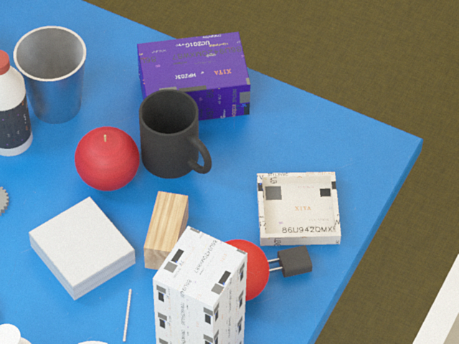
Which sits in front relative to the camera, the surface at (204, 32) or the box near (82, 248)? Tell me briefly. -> That's the box near (82, 248).
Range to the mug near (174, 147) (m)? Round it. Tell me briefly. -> I'd estimate 1.8 m.
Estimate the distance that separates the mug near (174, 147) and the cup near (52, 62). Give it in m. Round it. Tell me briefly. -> Approximately 0.2 m.
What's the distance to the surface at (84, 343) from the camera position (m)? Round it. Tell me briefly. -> 1.7 m or so.
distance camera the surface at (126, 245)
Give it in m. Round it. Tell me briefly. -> It's roughly 1.8 m from the lens.
